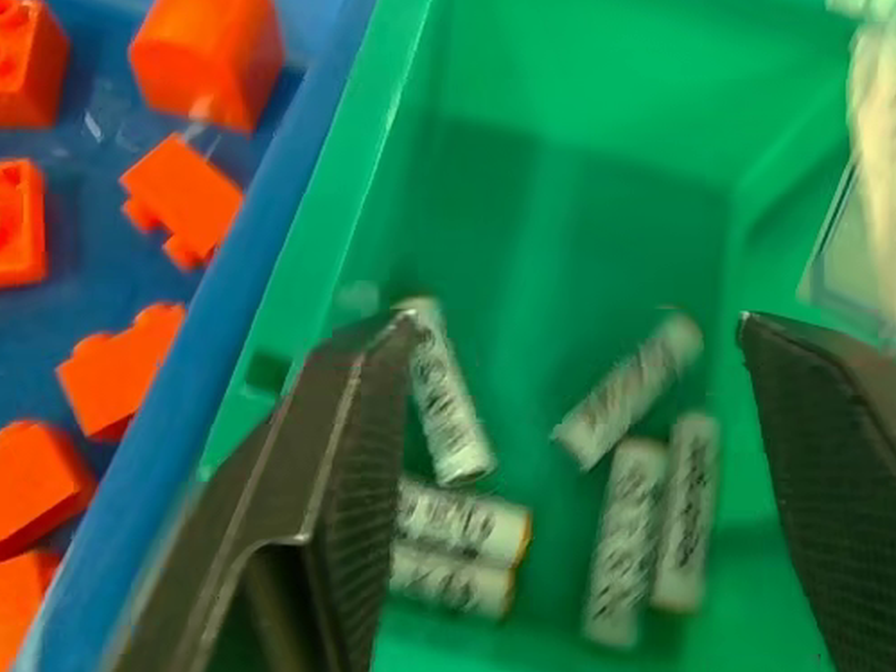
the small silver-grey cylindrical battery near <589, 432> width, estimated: 0.014 metres
